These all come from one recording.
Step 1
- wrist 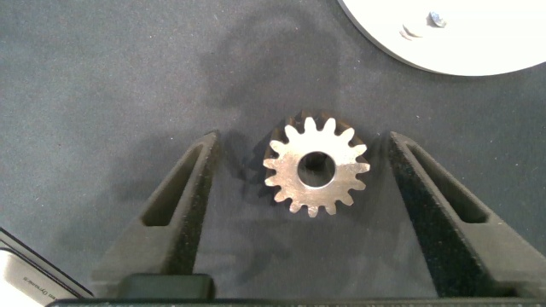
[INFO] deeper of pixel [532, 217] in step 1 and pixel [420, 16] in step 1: pixel [532, 217] in step 1
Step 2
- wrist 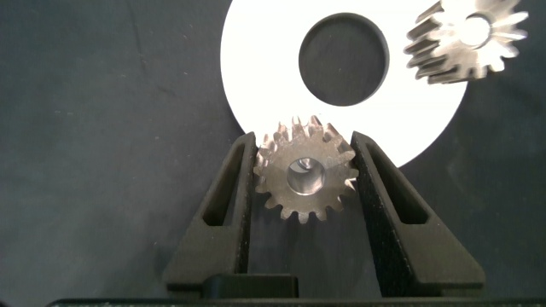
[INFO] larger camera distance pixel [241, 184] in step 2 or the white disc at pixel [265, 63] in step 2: white disc at pixel [265, 63] in step 2
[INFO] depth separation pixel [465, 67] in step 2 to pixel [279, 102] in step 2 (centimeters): 3.3
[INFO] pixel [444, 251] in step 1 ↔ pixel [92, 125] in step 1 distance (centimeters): 15.1
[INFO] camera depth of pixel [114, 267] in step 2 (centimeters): 18.4
